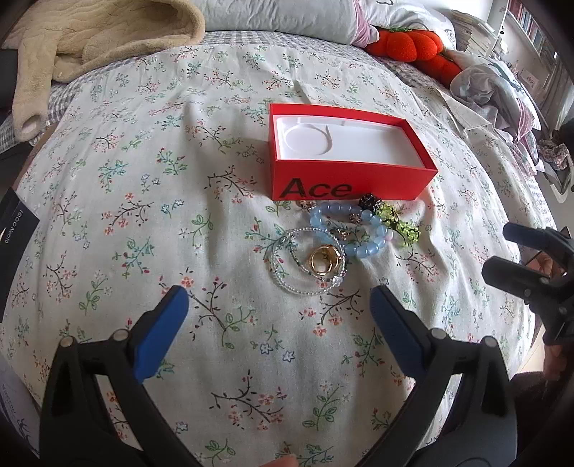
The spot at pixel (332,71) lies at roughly 0.382 m from the camera.
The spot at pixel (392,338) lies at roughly 0.078 m from the camera.
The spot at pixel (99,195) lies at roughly 0.191 m from the camera.
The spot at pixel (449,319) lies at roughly 0.161 m from the camera.
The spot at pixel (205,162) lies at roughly 0.226 m from the camera.
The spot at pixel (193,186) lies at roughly 0.215 m from the camera.
